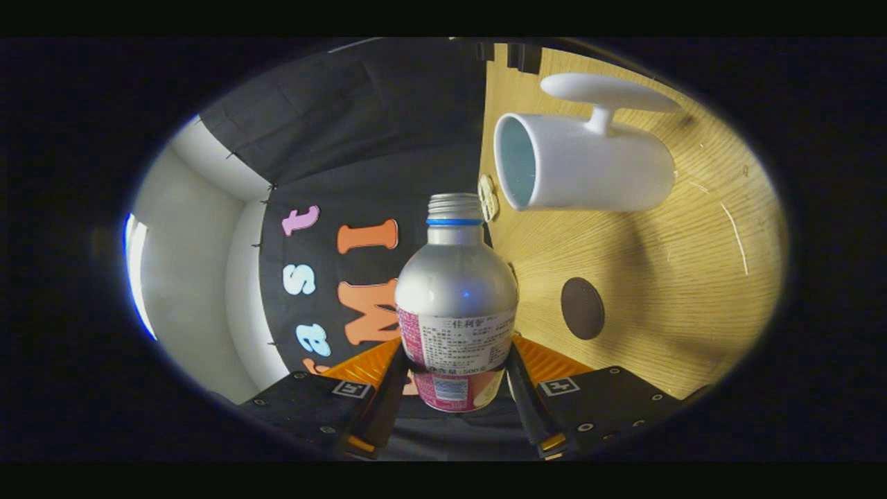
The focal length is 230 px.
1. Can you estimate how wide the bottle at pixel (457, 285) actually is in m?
About 0.058 meters.
